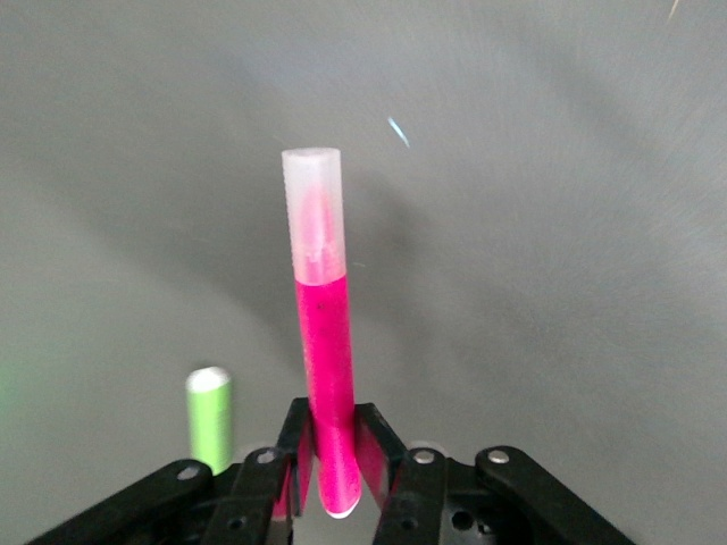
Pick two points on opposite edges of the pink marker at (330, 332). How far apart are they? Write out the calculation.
Real size ≈ 1.4 cm
Edges: (302, 334), (349, 331)
Size in the image = sqrt((349 - 302)^2 + (334 - 331)^2) = 47 px
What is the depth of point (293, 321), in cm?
21.2
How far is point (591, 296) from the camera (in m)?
0.172
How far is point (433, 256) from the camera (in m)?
0.180
